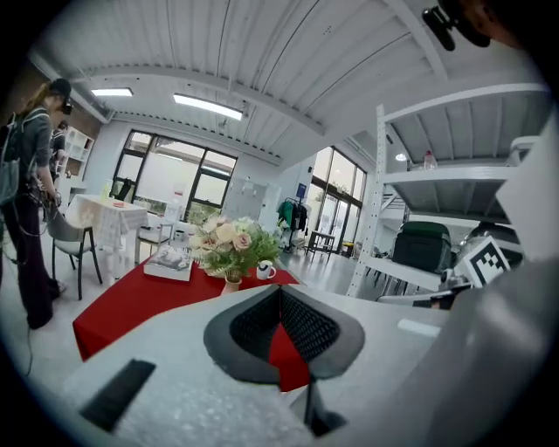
(1) what is distance between the flowers at column 230, row 240 and the surface at column 194, row 161
A) 4.1 feet
B) 22.9 feet
C) 12.9 feet
D) 7.3 feet
Solution: C)
(2) which of the surface at column 212, row 228 and the surface at column 265, row 206 does the camera see from farther away
A) the surface at column 265, row 206
B) the surface at column 212, row 228
Solution: A)
(3) Tell me the distance from the camera to the flowers at column 230, row 240.
A) 0.6 feet
B) 0.8 feet
C) 0.4 feet
D) 0.3 feet
Solution: B)
(4) Compute the depth of the surface at column 306, row 107 in camera coordinates.
A) 5.4 feet
B) 23.6 feet
C) 11.3 feet
D) 49.2 feet
Solution: A)
(5) Let me know the depth of the surface at column 194, row 161.
A) 2.3 feet
B) 4.8 feet
C) 10.0 feet
Solution: C)
(6) Is the surface at column 352, row 148 or the surface at column 261, row 128 the nearer one?
A) the surface at column 261, row 128
B) the surface at column 352, row 148
Solution: A)
